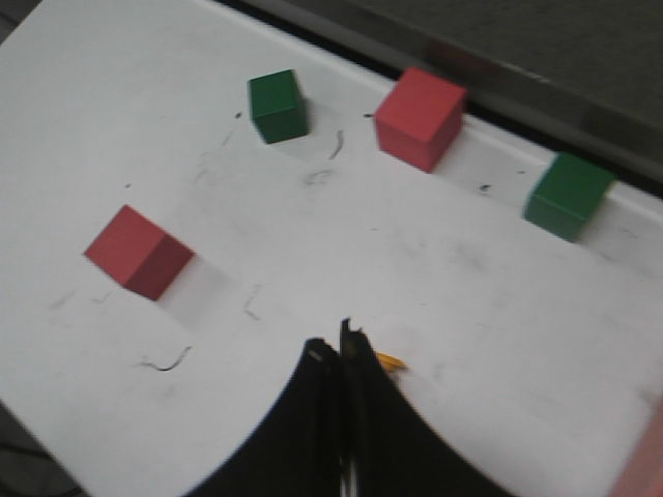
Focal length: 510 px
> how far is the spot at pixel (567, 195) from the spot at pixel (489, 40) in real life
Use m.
Around 0.139 m, point to point.
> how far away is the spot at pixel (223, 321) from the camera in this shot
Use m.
It's about 0.485 m away.
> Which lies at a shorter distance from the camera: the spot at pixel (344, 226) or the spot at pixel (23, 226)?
The spot at pixel (344, 226), by the look of it.
